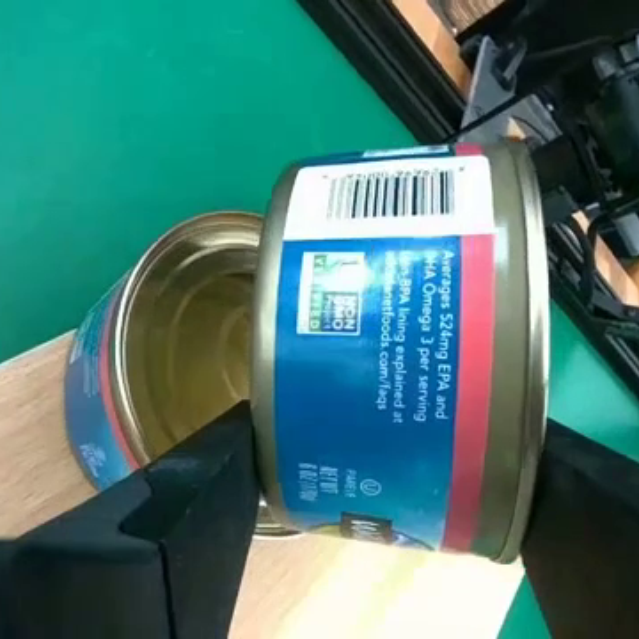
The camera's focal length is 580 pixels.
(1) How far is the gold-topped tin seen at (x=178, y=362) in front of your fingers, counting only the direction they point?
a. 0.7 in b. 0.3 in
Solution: a.
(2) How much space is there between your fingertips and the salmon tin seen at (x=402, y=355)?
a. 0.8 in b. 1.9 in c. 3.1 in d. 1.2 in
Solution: d.
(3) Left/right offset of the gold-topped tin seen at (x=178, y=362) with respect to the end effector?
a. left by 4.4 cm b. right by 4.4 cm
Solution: a.
